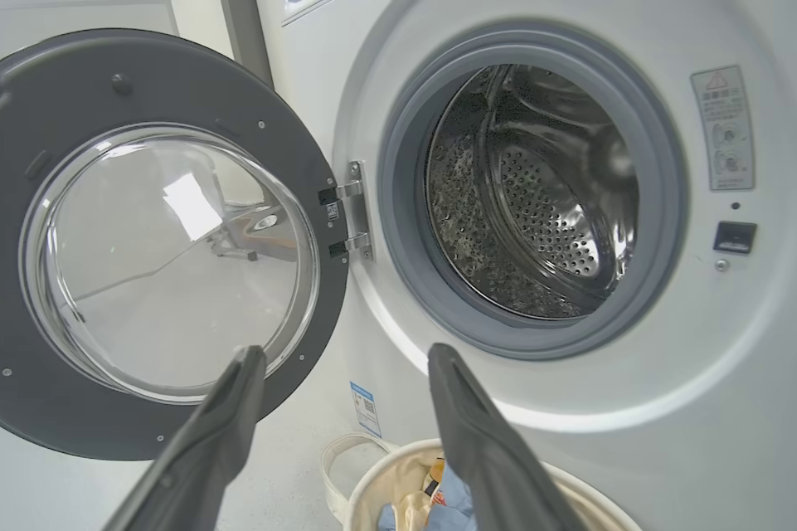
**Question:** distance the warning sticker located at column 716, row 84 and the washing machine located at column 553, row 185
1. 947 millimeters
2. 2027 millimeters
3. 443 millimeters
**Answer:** 3.

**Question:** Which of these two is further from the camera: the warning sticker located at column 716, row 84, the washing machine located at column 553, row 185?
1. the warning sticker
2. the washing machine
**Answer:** 2.

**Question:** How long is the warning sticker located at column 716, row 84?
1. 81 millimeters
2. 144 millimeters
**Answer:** 1.

